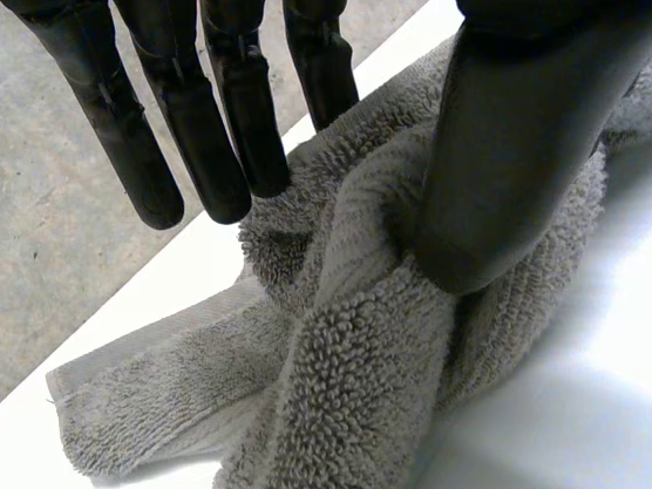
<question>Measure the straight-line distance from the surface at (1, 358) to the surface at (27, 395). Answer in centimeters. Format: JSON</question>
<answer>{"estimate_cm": 7.3}</answer>
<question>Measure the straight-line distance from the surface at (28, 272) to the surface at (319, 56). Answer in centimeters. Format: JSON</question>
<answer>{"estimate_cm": 52.0}</answer>
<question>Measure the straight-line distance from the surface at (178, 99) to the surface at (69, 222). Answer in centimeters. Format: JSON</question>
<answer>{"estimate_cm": 49.9}</answer>
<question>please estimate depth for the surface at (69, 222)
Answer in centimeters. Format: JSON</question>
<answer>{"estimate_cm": 54.9}</answer>
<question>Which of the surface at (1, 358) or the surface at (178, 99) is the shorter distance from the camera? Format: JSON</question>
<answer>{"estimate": "surface at (178, 99)"}</answer>
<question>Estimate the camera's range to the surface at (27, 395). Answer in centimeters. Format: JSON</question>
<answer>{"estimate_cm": 47.4}</answer>
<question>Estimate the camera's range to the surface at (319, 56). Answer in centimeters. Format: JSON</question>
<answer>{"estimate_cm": 15.2}</answer>
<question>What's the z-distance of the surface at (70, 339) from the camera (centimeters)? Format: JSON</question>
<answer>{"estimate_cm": 53.5}</answer>
